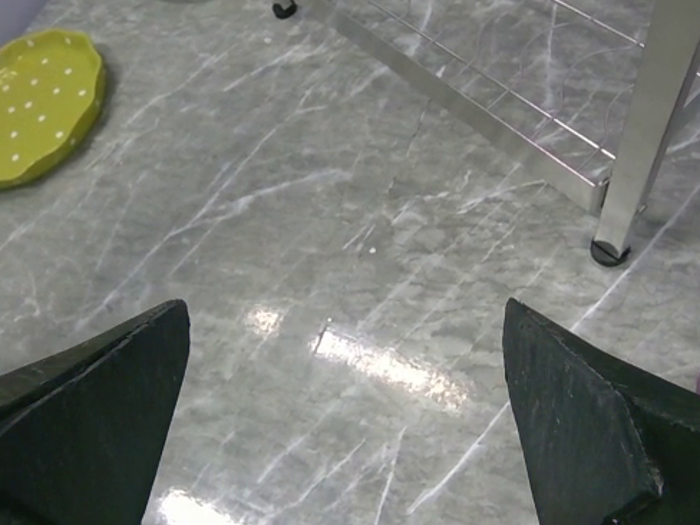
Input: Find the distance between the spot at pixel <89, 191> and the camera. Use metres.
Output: 0.513
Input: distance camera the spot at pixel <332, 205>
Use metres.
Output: 0.435
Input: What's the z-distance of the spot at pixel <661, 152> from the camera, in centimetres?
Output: 25.9
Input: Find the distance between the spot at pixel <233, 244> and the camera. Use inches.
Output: 17.5
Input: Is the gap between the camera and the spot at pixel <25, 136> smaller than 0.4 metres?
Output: No.
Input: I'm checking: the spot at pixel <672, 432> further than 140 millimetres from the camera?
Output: No.
